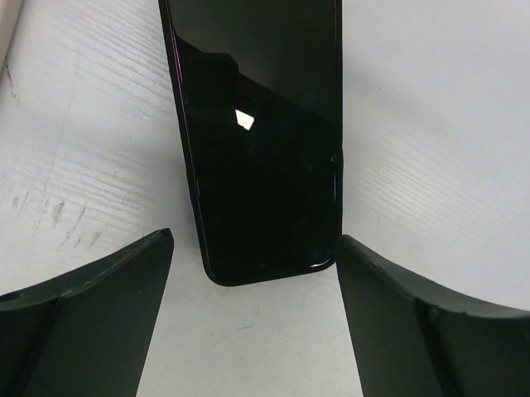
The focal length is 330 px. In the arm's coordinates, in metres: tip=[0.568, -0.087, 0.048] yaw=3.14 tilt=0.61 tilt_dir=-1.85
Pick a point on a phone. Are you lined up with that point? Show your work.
Phone: pixel (257, 64)
Where the gripper would land if lowered straight down: (247, 226)
Gap right in the picture ≈ 0.004 m
Gap up in the picture ≈ 0.076 m
Picture right, in the arm's axes = (cos(yaw), sin(yaw)) = (cos(3.14), sin(3.14)) = (-1.000, 0.002)
Picture up, in the arm's axes = (-sin(yaw), cos(yaw)) = (-0.002, -1.000)
Move = gap right × picture right + gap up × picture up = 0.004 × (-1.000, 0.002) + 0.076 × (-0.002, -1.000) = (-0.004, -0.076) m
Goal = tip + move = (0.568, -0.087) + (-0.004, -0.076) = (0.564, -0.163) m
Length of the move = √((-0.004)² + (-0.076)²) = 0.076 m
Lined up (within 0.02 m)? 0.076 ≥ 0.02, so no
